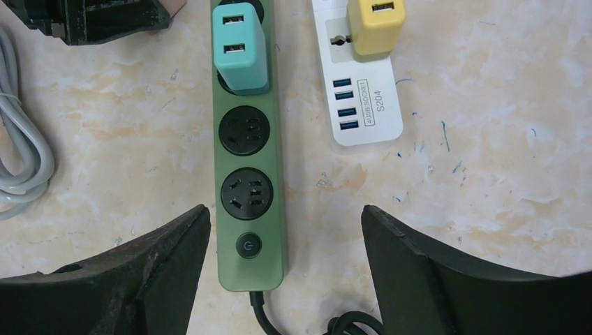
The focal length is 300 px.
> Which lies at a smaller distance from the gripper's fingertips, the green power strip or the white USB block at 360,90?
the green power strip
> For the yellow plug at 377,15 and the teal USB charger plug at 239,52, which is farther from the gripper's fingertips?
the yellow plug
